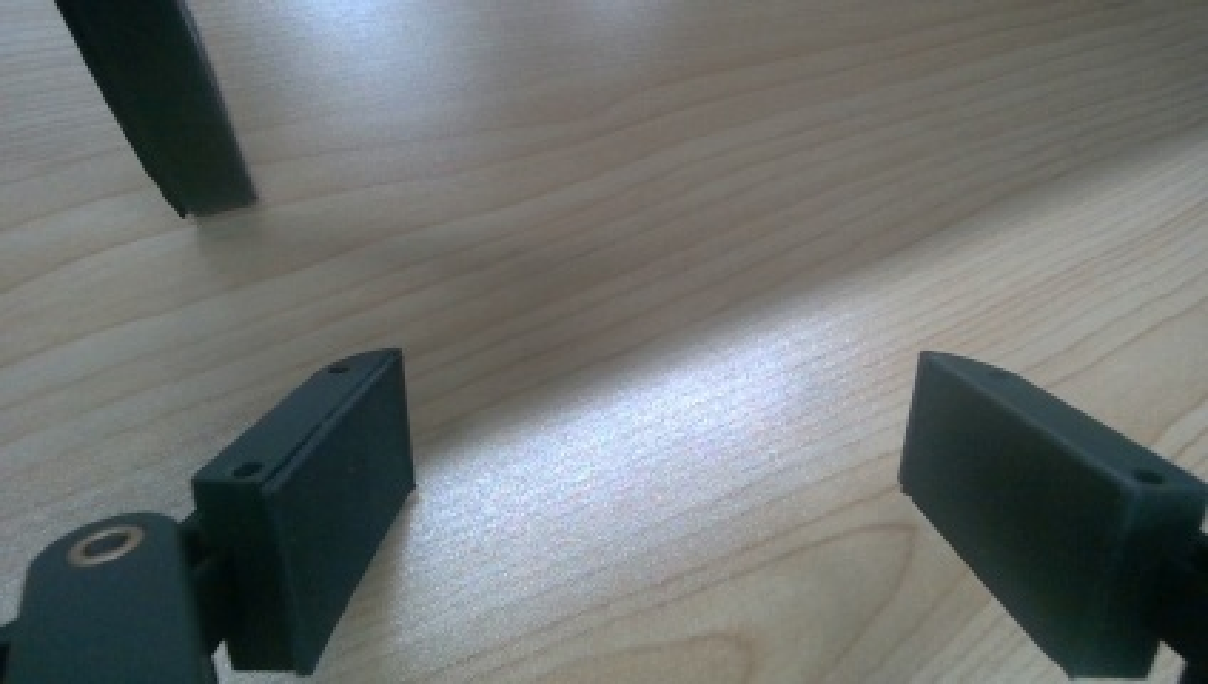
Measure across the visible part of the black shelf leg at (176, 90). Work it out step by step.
True span: about 1.7 cm
Edge pixels: (118, 120), (212, 72)
Span in the image = sqrt((212 - 118)^2 + (120 - 72)^2) = 106 px
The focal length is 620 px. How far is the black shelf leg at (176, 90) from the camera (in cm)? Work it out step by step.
Depth = focal length * true span / span in the image = 620 * 1.7 / 106 = 9.9 cm
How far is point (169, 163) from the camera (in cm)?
11.1
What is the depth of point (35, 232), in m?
0.117
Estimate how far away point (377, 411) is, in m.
0.080
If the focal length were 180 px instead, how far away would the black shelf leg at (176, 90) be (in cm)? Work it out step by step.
Depth = focal length * true span / span in the image = 180 * 1.7 / 106 = 2.9 cm
